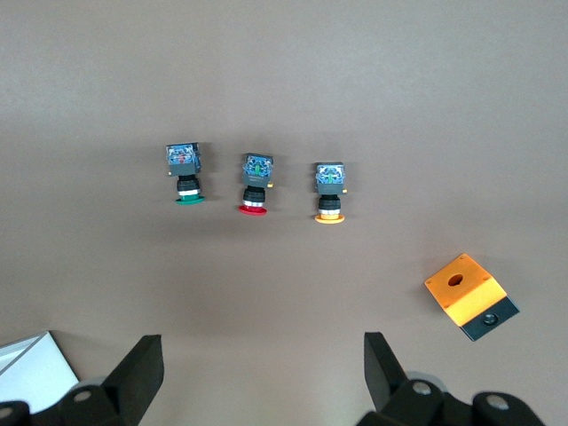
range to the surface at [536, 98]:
16.7 inches.
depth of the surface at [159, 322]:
21.1 inches.
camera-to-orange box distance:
16.7 inches.
